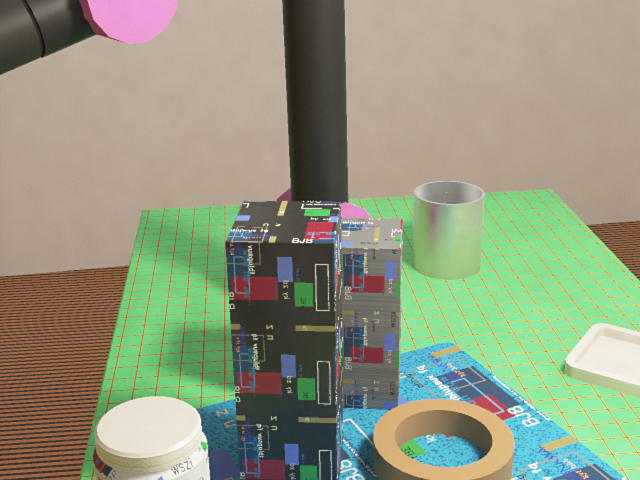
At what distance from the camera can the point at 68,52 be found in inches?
109.89

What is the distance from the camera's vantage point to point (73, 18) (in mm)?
664

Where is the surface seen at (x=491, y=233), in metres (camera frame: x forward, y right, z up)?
(1.160, 0.216, 0.008)

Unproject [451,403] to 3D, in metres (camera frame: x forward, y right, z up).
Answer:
(0.762, 0.109, -0.135)

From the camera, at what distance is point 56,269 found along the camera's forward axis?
3050 mm

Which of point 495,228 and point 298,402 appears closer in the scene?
point 298,402

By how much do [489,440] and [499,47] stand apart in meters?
2.48

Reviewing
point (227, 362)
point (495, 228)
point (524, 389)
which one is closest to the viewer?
point (524, 389)

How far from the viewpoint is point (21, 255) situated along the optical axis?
3.01m

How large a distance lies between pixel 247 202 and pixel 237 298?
84 mm

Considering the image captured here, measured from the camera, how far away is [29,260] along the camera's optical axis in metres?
3.02

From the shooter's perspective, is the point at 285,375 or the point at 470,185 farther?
the point at 470,185

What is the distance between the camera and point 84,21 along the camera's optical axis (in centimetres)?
67.1

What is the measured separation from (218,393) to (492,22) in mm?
2410

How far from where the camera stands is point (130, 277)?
41.68 inches

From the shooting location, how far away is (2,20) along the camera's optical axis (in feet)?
2.09

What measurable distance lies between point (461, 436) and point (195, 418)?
254 millimetres

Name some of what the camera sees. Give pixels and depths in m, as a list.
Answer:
- box (287, 338): 0.639 m
